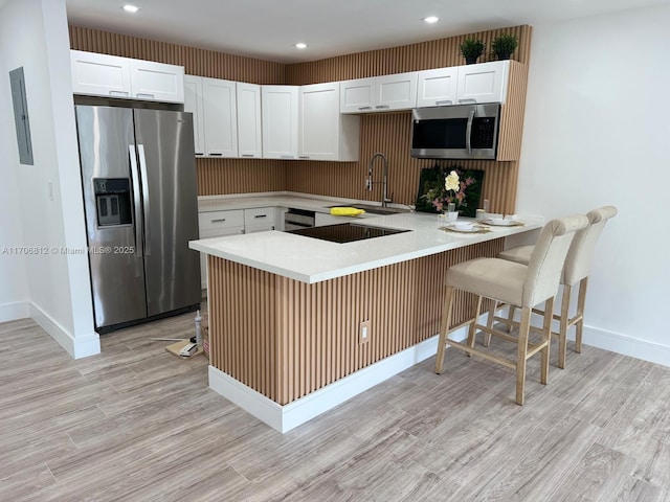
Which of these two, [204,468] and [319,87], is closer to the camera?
[204,468]

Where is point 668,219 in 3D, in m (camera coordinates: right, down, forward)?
(2.29, -0.22, 3.16)

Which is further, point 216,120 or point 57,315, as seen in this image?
point 216,120

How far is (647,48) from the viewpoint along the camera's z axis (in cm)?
310

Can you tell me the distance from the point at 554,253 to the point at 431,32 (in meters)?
2.22

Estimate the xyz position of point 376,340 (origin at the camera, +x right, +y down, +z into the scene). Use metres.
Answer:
(0.26, 0.57, 2.92)

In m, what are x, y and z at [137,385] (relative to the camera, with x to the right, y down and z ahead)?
(-1.23, 0.84, 2.88)

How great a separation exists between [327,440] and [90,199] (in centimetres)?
241

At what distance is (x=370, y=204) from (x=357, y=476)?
312cm

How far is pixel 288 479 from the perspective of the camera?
81.5 inches

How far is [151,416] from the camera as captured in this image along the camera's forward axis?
2543 millimetres

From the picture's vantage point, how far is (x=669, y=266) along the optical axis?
3.20 m

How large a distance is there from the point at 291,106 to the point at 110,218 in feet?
7.51

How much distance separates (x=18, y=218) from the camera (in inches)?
155

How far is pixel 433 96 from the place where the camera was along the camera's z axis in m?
3.76

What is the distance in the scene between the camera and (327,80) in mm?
5055

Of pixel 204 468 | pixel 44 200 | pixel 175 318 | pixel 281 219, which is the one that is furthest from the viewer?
pixel 281 219

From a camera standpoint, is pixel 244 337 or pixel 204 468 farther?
pixel 244 337

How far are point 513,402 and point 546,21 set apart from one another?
9.13 feet

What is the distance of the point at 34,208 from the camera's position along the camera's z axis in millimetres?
3609

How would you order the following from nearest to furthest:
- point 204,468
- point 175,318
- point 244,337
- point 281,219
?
point 204,468 → point 244,337 → point 175,318 → point 281,219

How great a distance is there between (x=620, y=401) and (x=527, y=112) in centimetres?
222

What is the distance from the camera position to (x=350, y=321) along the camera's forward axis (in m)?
2.70
